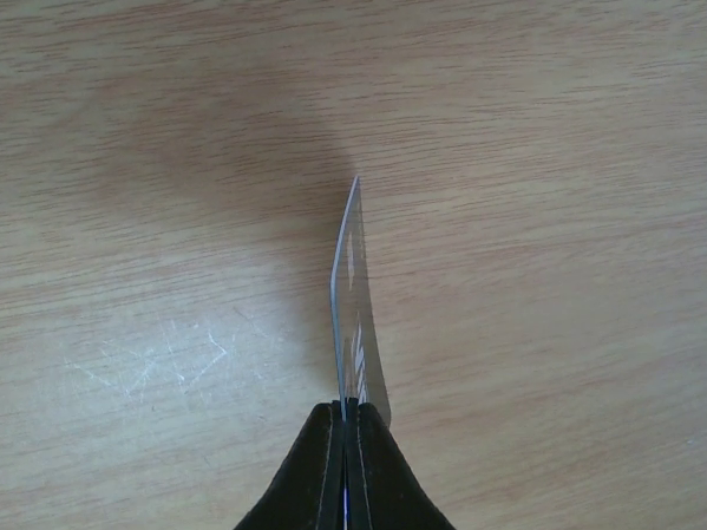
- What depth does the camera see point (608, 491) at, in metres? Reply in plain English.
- Seen from the camera, point (608, 491) lies at a depth of 0.209 metres.
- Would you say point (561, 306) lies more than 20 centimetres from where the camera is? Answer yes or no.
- no
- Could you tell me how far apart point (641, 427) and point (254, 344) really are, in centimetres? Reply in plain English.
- Going straight from point (641, 427) to point (254, 344) covers 17.0 centimetres.
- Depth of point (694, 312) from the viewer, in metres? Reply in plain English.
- The camera sees point (694, 312) at a depth of 0.177 metres.
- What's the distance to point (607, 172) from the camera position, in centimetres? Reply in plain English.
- The camera is separated from point (607, 172) by 14.1 centimetres.
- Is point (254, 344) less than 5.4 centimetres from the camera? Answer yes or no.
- no
